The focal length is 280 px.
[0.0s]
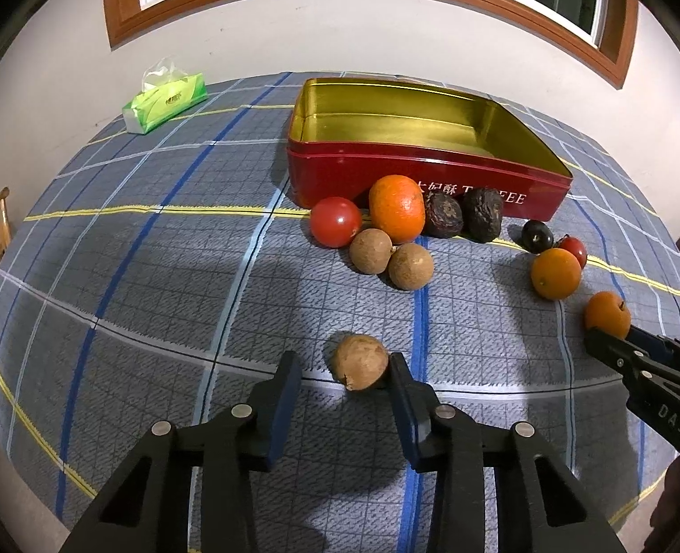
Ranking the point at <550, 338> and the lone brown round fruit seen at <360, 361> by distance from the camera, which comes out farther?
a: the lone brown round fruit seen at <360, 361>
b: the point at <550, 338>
b: the point at <550, 338>

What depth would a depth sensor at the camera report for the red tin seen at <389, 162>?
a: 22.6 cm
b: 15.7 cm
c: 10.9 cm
b: 15.7 cm

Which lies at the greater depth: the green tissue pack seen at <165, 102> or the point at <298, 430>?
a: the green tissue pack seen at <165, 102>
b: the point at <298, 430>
a: the green tissue pack seen at <165, 102>

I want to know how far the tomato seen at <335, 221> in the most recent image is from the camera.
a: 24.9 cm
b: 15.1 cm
b: 15.1 cm

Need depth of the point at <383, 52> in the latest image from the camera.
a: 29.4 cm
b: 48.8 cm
b: 48.8 cm

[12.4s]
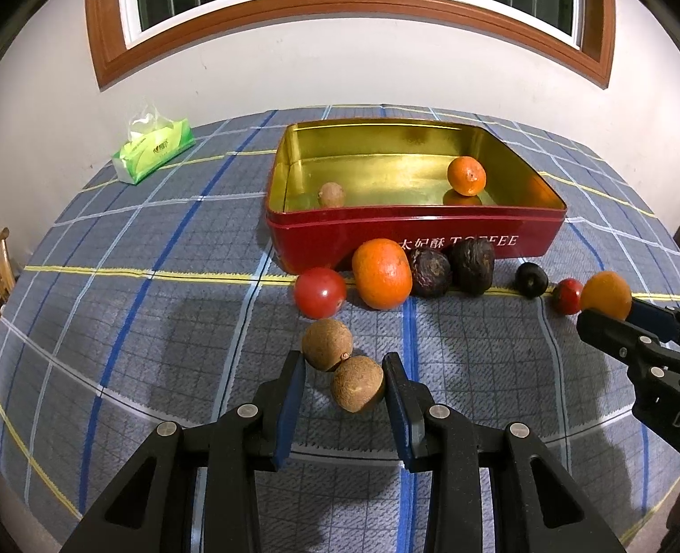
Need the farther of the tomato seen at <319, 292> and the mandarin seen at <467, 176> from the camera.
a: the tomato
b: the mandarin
b: the mandarin

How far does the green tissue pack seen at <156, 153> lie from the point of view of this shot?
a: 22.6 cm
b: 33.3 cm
b: 33.3 cm

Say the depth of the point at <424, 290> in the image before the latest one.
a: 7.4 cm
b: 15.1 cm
b: 15.1 cm

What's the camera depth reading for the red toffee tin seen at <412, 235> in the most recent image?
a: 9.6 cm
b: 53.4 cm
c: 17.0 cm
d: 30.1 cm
c: 17.0 cm

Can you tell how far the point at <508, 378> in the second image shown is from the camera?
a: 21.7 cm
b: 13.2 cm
b: 13.2 cm

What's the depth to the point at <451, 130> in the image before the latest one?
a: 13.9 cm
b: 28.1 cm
b: 28.1 cm

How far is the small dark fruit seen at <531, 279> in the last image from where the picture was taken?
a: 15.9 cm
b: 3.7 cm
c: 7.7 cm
a: 15.9 cm

